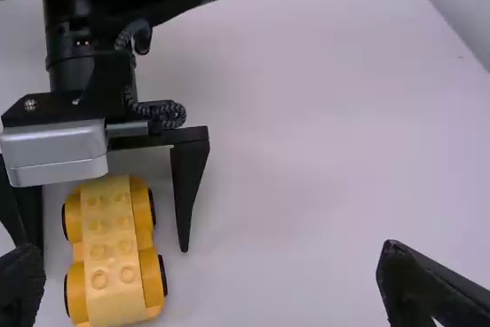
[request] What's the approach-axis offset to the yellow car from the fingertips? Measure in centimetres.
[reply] about 8.5 cm
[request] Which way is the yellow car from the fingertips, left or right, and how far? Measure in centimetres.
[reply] left by 5.9 cm
